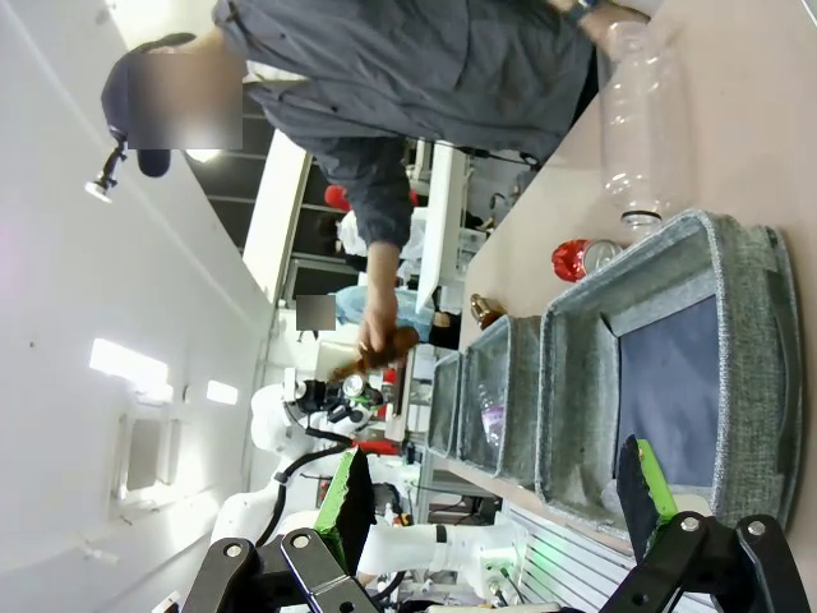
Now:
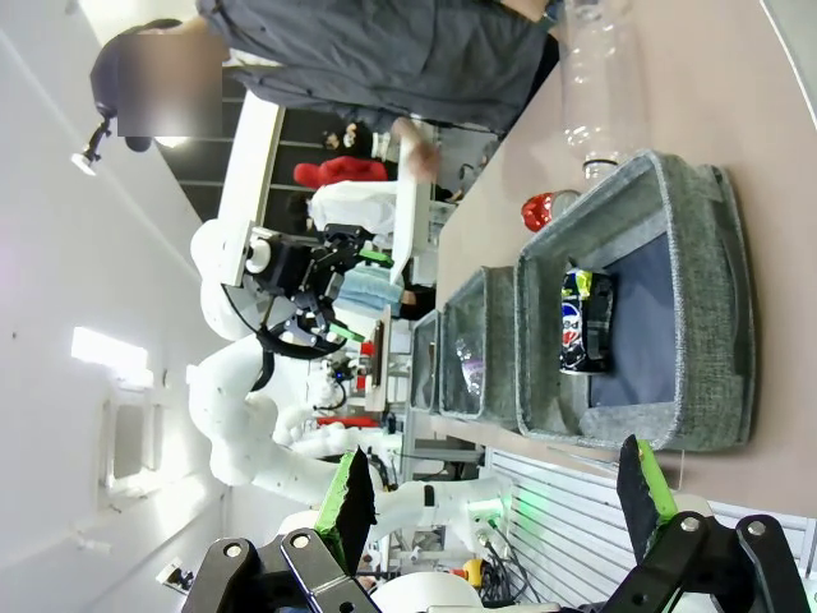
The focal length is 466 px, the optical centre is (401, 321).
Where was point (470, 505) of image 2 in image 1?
[483, 552]
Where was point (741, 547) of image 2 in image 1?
on the gripper
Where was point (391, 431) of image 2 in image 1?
[409, 461]
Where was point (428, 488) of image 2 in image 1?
[440, 528]
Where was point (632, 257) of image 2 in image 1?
[671, 320]
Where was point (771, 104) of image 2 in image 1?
out of view
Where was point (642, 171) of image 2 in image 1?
[690, 233]
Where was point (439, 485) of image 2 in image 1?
[452, 528]
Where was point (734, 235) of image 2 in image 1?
[788, 311]
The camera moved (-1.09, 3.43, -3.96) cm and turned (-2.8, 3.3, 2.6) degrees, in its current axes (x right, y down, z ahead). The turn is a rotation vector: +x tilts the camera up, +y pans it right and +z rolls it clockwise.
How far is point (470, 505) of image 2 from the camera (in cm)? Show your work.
Same point in image 1: (483, 552)
Lens distortion: too large to triangulate
Depth by eye ≈ 104.2 cm
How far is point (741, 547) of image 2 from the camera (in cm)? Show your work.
Same point in image 1: it moves with the camera, so can't triangulate
Depth by eye ≈ 7.1 cm
